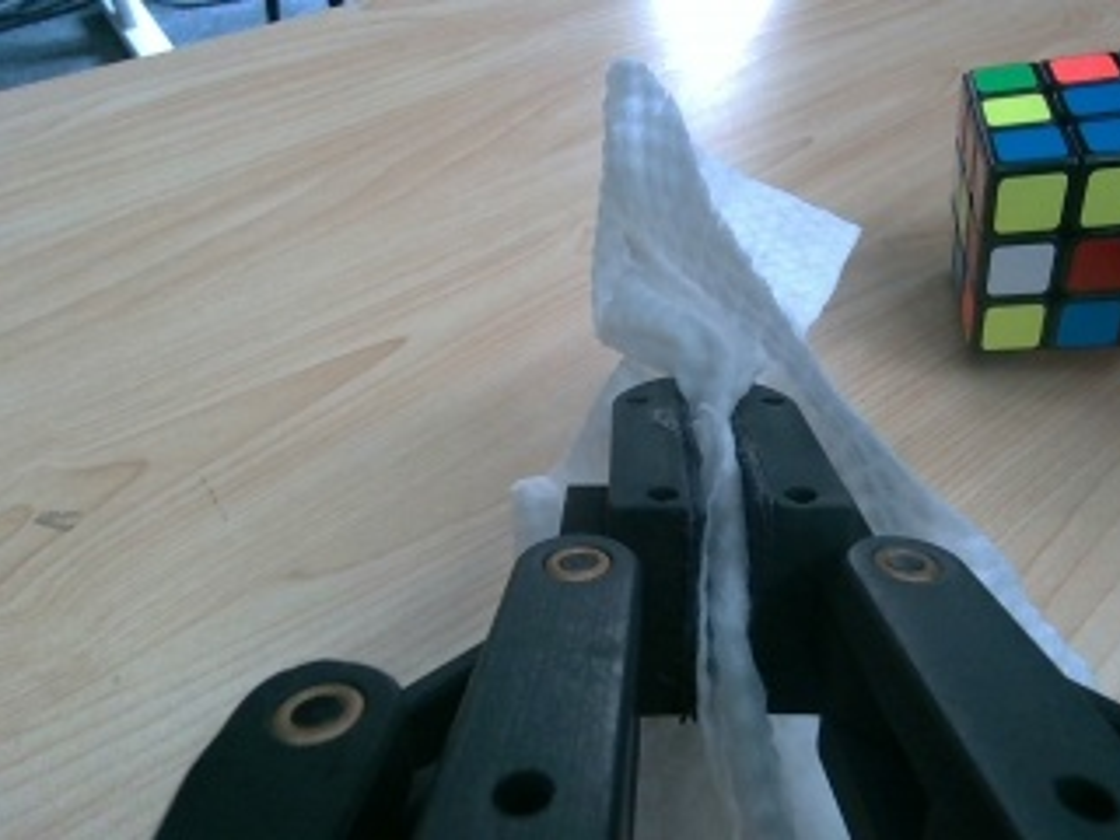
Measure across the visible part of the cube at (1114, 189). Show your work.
Real span ≈ 7.4 cm
Edges: (1114, 54), (1114, 344)
Apparent span = 344 - 54 = 290 px
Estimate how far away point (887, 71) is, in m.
0.327
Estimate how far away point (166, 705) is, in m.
0.154
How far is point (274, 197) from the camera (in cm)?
25.2
